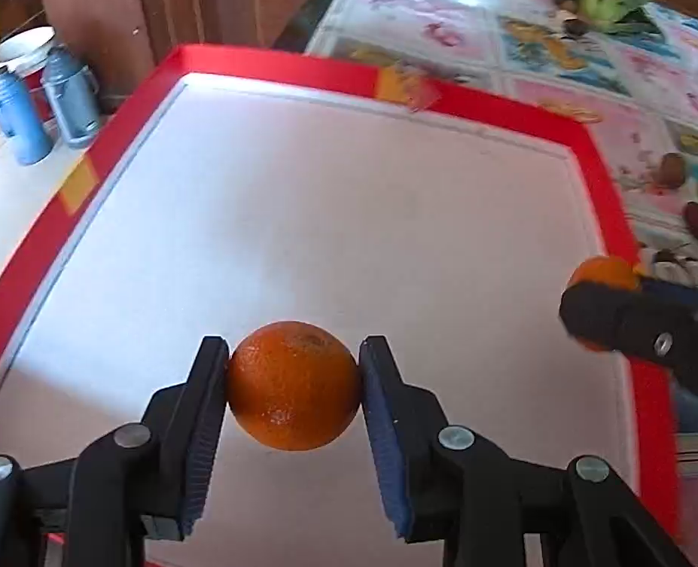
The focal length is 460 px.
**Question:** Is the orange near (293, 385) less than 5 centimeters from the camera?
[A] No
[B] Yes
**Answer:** A

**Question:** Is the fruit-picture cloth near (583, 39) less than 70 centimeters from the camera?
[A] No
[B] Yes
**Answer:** B

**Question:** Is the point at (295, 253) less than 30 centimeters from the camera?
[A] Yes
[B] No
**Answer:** A

